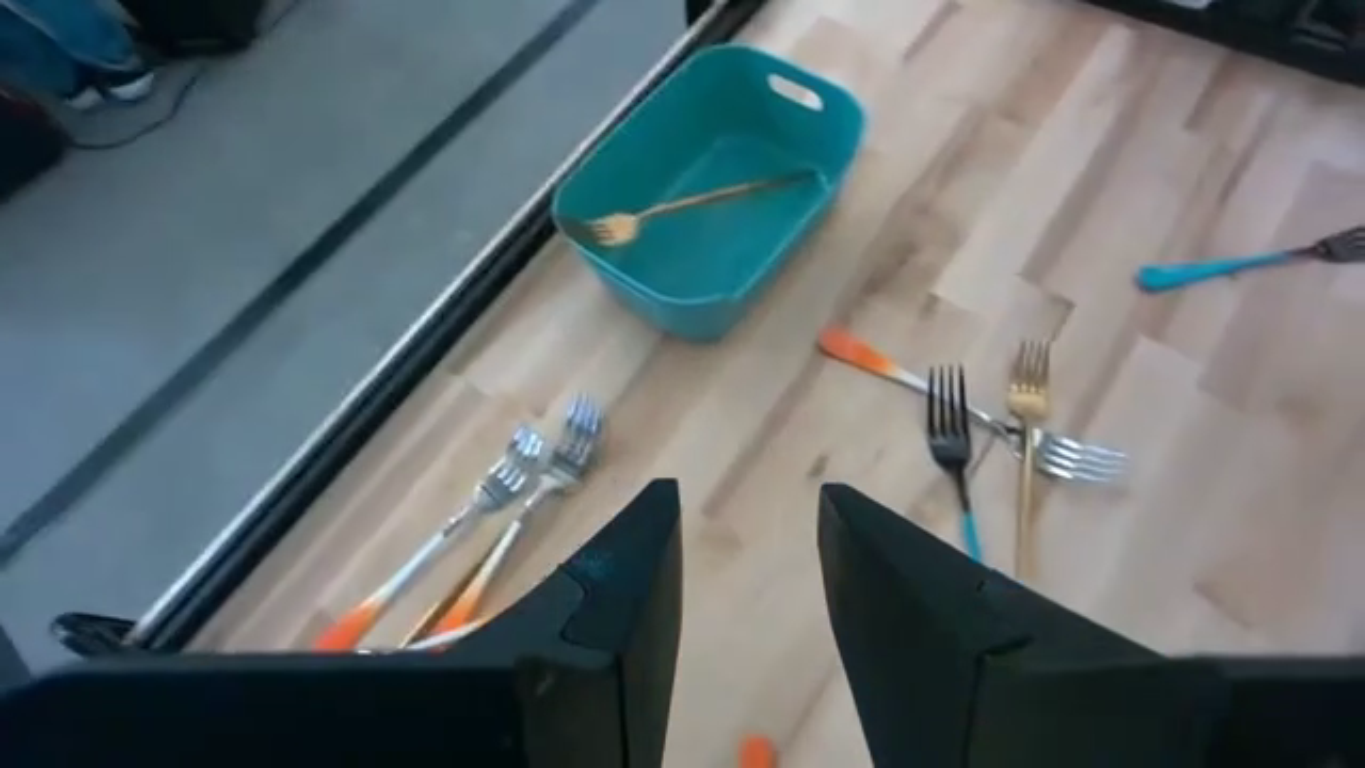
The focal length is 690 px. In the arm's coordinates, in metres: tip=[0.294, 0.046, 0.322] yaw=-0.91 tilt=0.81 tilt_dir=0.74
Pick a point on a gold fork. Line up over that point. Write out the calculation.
Gold fork: at (1026, 397)
Spot straight below the gripper: (760, 672)
Offset right in the picture ≈ 0.183 m
Offset up in the picture ≈ 0.164 m
Picture right, in the arm's axes = (cos(yaw), sin(yaw)) = (cos(-0.91), sin(-0.91)) = (0.614, -0.790)
Picture up, in the arm's axes = (-sin(yaw), cos(yaw)) = (0.790, 0.614)
Move = offset right * picture right + offset up * picture up = 0.183 * (0.614, -0.790) + 0.164 * (0.790, 0.614) = (0.242, -0.044) m
New position = tip + move = (0.294, 0.046) + (0.242, -0.044) = (0.536, 0.002) m
Length of the move = sqrt(0.242^2 + (-0.044)^2) = 0.246 m
Already lined up (within 0.02 m)? 0.246 >= 0.02, so no
